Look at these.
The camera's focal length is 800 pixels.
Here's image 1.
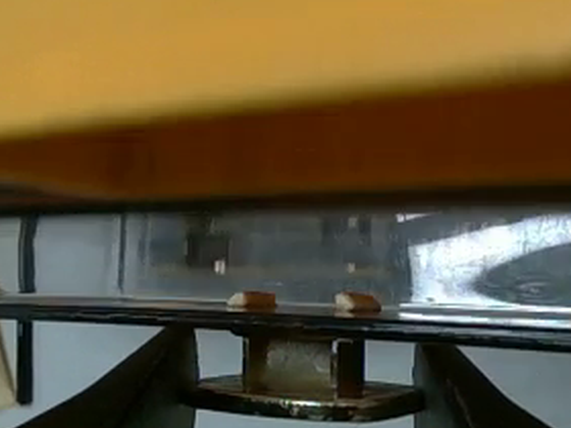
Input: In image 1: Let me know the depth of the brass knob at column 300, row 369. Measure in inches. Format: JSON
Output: {"estimate_in": 5.1}
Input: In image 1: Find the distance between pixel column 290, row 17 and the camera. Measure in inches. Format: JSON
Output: {"estimate_in": 3.7}
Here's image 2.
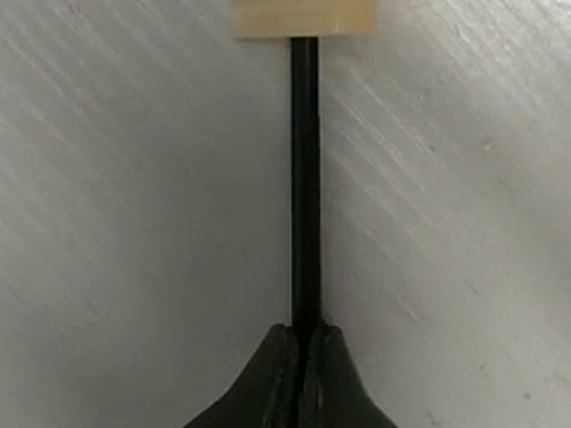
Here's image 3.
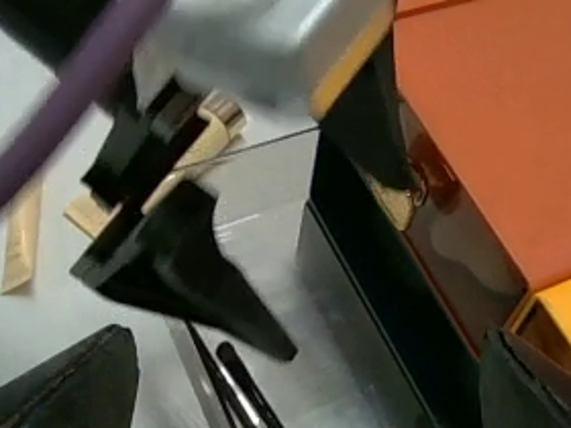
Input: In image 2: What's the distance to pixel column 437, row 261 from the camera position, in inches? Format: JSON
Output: {"estimate_in": 5.6}
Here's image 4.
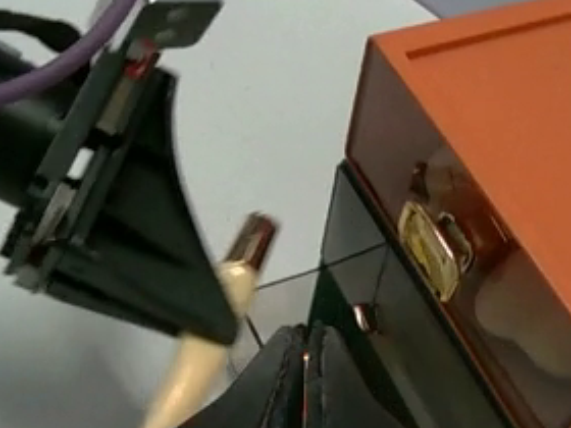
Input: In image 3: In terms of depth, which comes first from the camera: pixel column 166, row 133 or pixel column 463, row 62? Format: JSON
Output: {"estimate": "pixel column 166, row 133"}
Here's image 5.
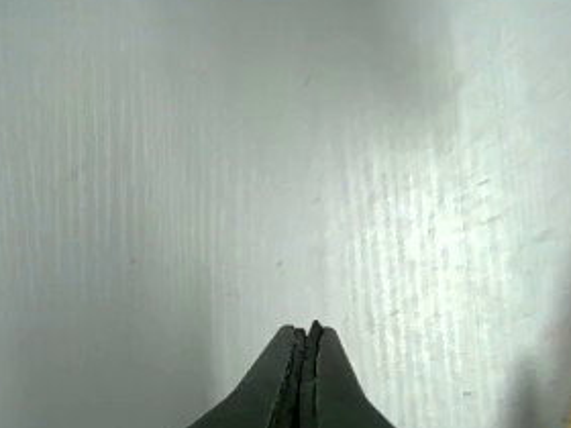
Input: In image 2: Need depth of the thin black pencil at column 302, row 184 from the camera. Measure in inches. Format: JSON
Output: {"estimate_in": 5.5}
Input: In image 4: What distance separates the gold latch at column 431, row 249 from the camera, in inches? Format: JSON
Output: {"estimate_in": 11.9}
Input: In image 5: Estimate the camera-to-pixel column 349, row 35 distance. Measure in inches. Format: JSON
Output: {"estimate_in": 11.5}
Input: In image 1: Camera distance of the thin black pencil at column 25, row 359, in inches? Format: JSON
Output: {"estimate_in": 18.6}
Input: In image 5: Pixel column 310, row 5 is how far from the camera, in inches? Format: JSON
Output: {"estimate_in": 11.5}
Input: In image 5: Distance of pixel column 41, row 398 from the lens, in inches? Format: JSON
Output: {"estimate_in": 11.0}
